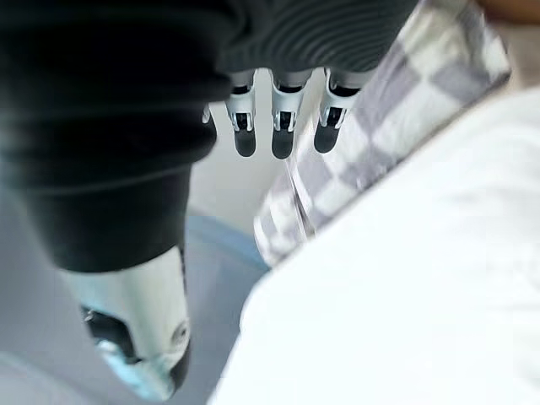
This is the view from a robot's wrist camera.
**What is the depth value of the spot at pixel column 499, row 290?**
about 189 millimetres

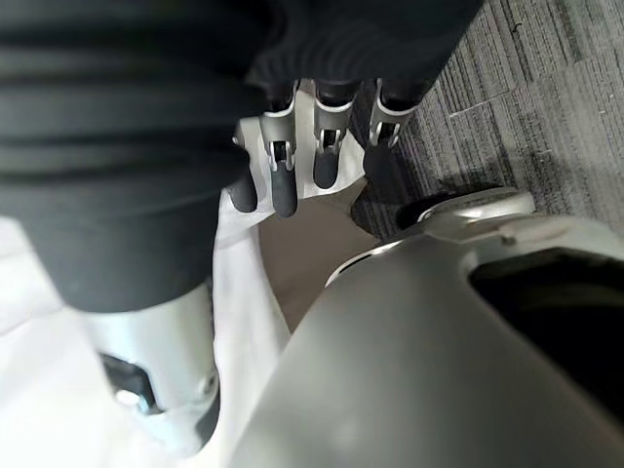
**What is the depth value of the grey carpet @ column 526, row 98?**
about 545 millimetres

